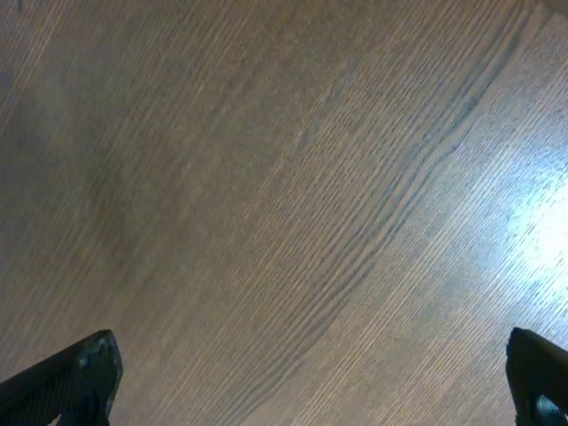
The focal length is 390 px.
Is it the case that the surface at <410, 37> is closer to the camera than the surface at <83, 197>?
Yep.
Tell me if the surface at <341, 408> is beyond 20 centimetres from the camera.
Yep.
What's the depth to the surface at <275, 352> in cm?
28.8
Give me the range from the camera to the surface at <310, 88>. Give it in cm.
26.2
